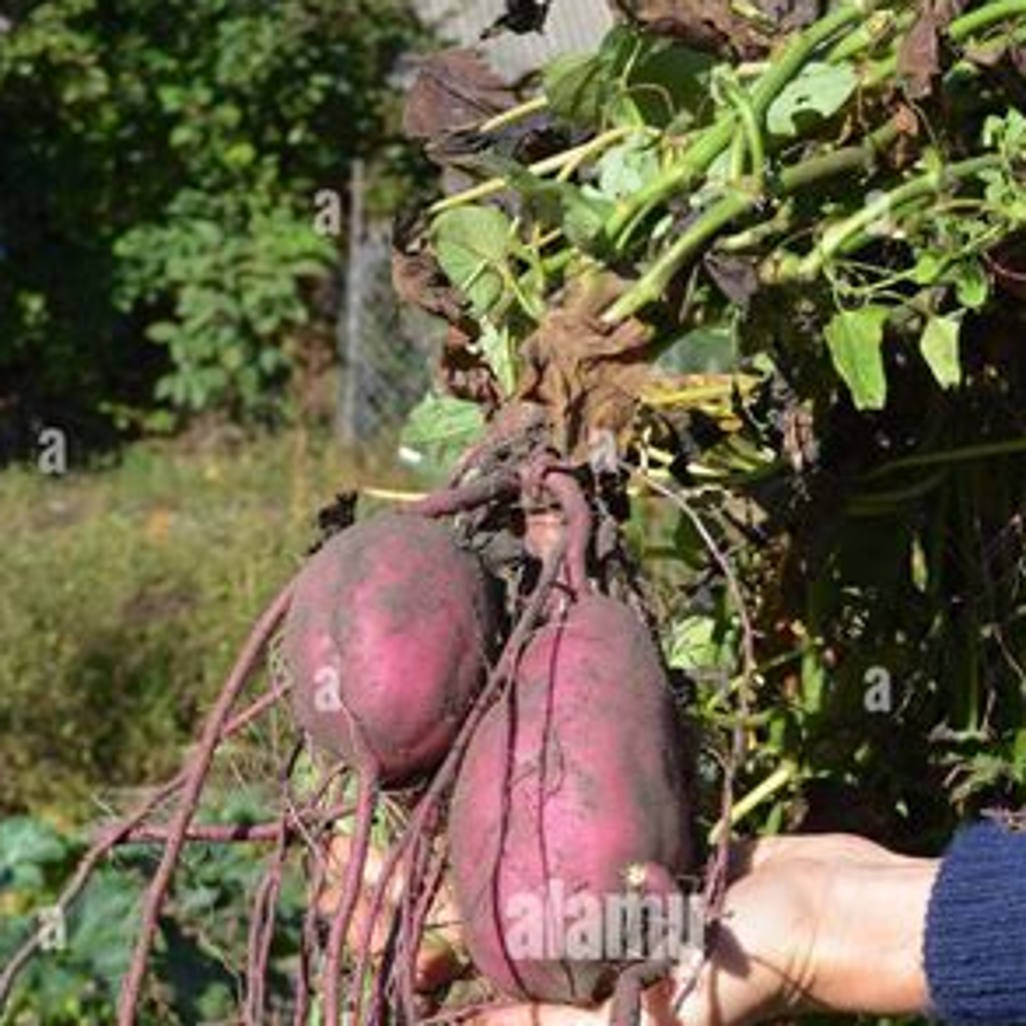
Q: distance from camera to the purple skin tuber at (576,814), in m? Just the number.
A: 1.412
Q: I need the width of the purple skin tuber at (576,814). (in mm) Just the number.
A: 86
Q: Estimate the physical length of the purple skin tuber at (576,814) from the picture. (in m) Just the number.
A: 0.143
